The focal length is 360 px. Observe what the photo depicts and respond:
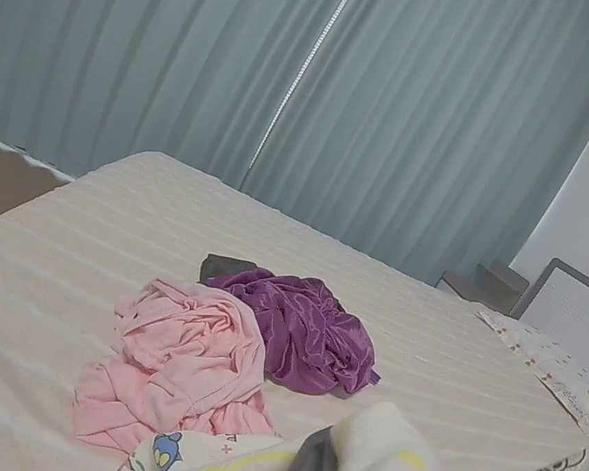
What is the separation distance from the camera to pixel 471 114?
1.643m

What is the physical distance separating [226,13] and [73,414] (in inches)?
63.02

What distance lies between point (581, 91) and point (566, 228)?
830 mm

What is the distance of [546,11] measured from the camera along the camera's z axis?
4.762ft

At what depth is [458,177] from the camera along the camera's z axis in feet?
5.766

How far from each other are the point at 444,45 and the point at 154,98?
4.523 ft

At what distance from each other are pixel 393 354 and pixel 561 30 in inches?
79.09

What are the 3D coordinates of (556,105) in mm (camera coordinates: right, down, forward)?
(1457, -761, 1638)

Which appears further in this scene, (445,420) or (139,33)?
(139,33)

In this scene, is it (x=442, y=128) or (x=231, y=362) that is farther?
(x=442, y=128)

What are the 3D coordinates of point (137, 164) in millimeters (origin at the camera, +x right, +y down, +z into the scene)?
(-499, -224, 1093)

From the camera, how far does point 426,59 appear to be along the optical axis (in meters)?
1.539

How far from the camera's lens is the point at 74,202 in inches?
26.89

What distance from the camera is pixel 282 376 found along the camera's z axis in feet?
1.620

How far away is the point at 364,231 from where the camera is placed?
1.813 meters

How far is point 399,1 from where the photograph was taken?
4.717 feet

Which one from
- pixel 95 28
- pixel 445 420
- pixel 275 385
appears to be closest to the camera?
pixel 275 385

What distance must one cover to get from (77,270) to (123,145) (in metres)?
1.285

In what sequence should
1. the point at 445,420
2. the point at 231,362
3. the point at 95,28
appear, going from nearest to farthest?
the point at 231,362
the point at 445,420
the point at 95,28

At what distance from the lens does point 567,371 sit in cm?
102.9

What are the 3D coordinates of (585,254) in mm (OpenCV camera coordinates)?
(1495, 87, 1487)

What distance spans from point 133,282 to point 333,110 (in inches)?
51.53

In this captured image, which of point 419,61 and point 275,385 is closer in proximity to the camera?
point 275,385
